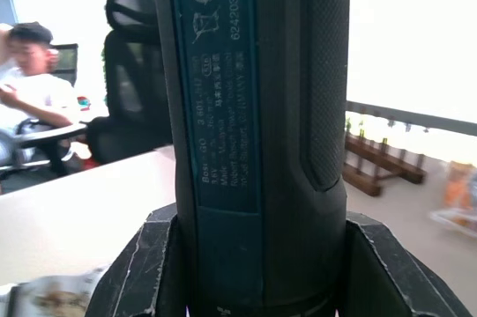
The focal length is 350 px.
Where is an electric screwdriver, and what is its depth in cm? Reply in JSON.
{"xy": [255, 37], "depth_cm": 5.7}
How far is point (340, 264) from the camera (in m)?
0.078
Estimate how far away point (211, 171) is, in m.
0.065
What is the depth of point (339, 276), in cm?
7.9
